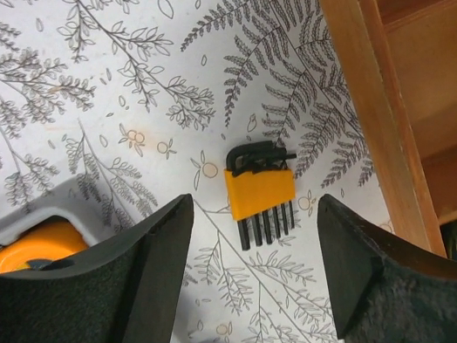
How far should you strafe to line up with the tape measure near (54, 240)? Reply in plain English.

Compared with the fingertips, the tape measure near (54, 240) sits off to the side by 9.7 centimetres to the left.

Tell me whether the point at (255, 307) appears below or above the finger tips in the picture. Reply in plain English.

In the picture, the point at (255, 307) is below the finger tips.

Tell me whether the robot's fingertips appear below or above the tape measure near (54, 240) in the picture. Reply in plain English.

In the picture, the robot's fingertips are above the tape measure near (54, 240).

